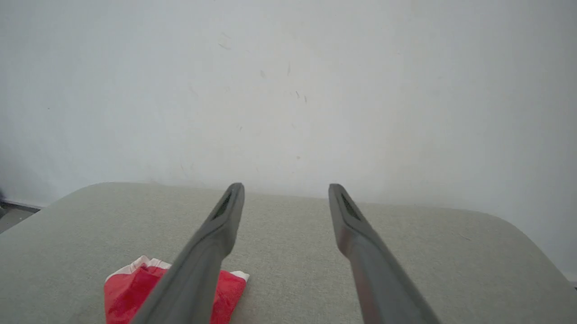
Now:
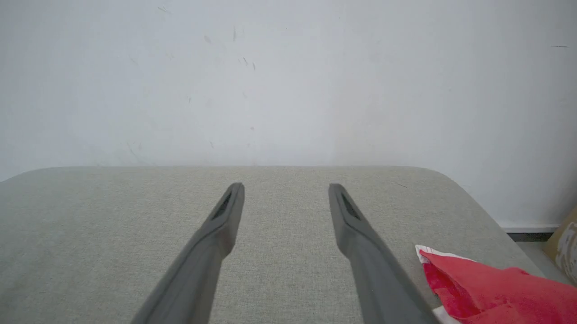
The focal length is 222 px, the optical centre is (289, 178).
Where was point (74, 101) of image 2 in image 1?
[143, 124]
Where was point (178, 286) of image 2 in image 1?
on the gripper
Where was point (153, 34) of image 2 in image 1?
[216, 67]
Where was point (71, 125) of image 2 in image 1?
[139, 145]
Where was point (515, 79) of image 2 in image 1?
out of view
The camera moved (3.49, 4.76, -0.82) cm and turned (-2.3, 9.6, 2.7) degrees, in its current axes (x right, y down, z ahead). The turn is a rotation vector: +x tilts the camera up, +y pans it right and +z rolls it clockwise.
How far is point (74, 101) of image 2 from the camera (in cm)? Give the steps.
Same point in image 1: (143, 124)
Lens distortion: too large to triangulate
Depth by eye ≈ 60.3 cm
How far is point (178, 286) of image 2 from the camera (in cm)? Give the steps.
Same point in image 1: it moves with the camera, so can't triangulate
Depth by eye ≈ 6.5 cm
